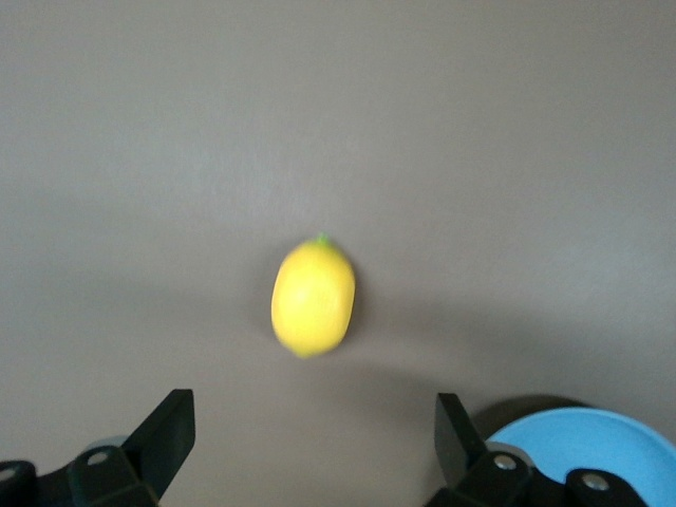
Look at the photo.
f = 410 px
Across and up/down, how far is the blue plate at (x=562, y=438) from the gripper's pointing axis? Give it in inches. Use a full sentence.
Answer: The in-plane displacement from the gripper axis to the blue plate at (x=562, y=438) amounts to 7.6 inches right and 4.0 inches down.
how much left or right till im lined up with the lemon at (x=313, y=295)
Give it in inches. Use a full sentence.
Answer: In the left-right direction, the lemon at (x=313, y=295) is displaced from the claw by 0.4 inches left.
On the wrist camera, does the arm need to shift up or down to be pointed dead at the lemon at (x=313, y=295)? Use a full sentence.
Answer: To aim directly at the lemon at (x=313, y=295), the end effector must shift, in its own camera frame, up.
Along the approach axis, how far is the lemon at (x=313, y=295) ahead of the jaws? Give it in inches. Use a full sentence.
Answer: The axial distance from the jaws to the lemon at (x=313, y=295) is 5.1 inches.
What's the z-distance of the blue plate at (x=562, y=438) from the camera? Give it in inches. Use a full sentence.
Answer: The blue plate at (x=562, y=438) is at a depth of 13.2 inches.
